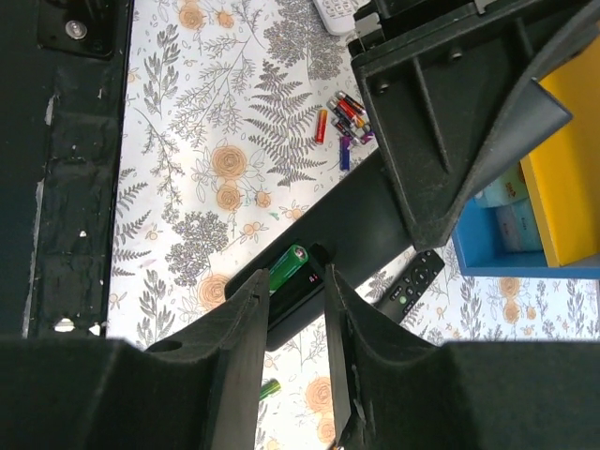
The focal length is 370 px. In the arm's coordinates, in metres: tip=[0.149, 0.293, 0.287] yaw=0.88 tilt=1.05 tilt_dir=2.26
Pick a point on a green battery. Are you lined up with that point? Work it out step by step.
Green battery: pixel (294, 258)
Spot straight below the gripper: (277, 277)
Offset right in the picture ≈ 0.007 m
Offset up in the picture ≈ 0.009 m
Picture right, in the arm's axes = (cos(yaw), sin(yaw)) = (cos(0.88), sin(0.88)) = (0.637, 0.771)
Picture up, in the arm's axes = (-sin(yaw), cos(yaw)) = (-0.771, 0.637)
Move = offset right * picture right + offset up * picture up = 0.007 * (0.637, 0.771) + 0.009 * (-0.771, 0.637) = (-0.002, 0.011) m
Goal = tip + move = (0.149, 0.293) + (-0.002, 0.011) = (0.147, 0.304) m
Distance to move = sqrt((-0.002)^2 + 0.011^2) = 0.011 m
Lined up (within 0.02 m)? 0.011 < 0.02, so yes
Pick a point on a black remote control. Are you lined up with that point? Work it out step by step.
Black remote control: pixel (426, 266)
Spot straight below the gripper: (277, 277)
Offset right in the picture ≈ 0.254 m
Offset up in the picture ≈ 0.019 m
Picture right, in the arm's axes = (cos(yaw), sin(yaw)) = (cos(0.88), sin(0.88)) = (0.637, 0.771)
Picture up, in the arm's axes = (-sin(yaw), cos(yaw)) = (-0.771, 0.637)
Move = offset right * picture right + offset up * picture up = 0.254 * (0.637, 0.771) + 0.019 * (-0.771, 0.637) = (0.147, 0.208) m
Goal = tip + move = (0.149, 0.293) + (0.147, 0.208) = (0.296, 0.501) m
Distance to move = sqrt(0.147^2 + 0.208^2) = 0.255 m
Lined up (within 0.02 m)? 0.255 >= 0.02, so no
